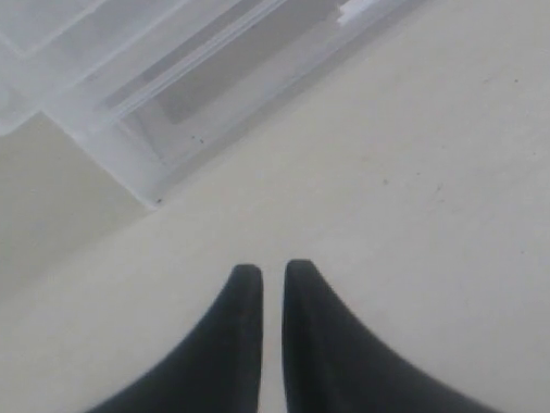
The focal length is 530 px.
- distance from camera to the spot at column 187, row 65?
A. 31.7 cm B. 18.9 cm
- A.
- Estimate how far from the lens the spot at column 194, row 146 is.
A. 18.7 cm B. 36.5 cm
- B.
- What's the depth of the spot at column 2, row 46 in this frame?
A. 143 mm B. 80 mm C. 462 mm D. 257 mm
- D.
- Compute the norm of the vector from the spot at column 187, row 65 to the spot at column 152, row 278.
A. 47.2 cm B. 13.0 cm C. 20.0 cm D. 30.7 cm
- B.
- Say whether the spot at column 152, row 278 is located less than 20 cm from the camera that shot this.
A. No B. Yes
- A.
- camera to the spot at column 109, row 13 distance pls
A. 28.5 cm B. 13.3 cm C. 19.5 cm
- A.
